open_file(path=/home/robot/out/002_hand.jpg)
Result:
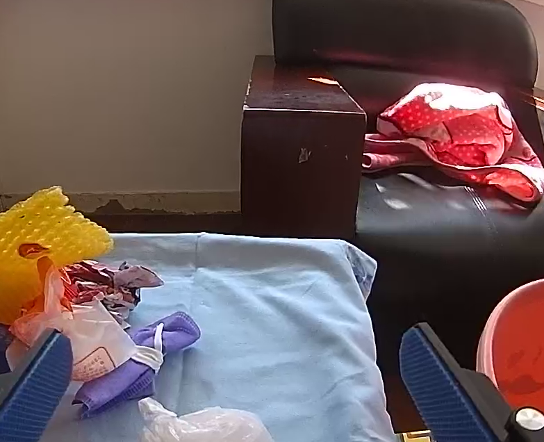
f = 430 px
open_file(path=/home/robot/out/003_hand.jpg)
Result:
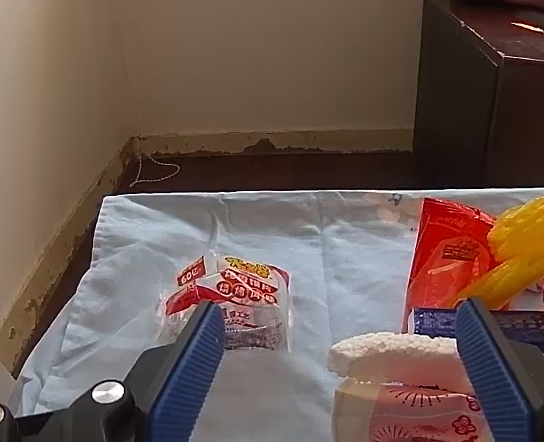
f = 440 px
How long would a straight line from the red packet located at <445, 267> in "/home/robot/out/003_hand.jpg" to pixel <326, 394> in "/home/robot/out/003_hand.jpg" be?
Around 9.9 centimeters.
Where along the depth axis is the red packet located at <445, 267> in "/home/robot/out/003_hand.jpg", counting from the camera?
Around 23.3 centimeters.
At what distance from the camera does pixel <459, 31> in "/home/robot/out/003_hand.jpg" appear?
Around 71.6 centimeters.
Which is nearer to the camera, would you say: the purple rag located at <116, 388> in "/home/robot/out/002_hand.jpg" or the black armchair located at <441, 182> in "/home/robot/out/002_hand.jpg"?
The purple rag.
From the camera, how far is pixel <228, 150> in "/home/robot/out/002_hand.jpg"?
Around 137.9 centimeters.
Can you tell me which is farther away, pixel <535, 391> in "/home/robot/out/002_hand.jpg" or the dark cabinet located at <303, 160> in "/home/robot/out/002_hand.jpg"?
The dark cabinet located at <303, 160> in "/home/robot/out/002_hand.jpg".
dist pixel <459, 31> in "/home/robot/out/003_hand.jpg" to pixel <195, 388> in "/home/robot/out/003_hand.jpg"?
Around 82.0 centimeters.
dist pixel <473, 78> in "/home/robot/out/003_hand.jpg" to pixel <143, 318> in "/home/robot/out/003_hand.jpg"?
Around 63.4 centimeters.
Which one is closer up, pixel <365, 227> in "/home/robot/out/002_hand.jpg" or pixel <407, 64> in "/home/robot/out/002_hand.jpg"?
Pixel <365, 227> in "/home/robot/out/002_hand.jpg".
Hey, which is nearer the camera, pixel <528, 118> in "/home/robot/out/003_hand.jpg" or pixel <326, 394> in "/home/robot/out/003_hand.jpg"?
Pixel <326, 394> in "/home/robot/out/003_hand.jpg".
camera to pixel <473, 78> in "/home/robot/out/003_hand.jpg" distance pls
Around 65.1 centimeters.
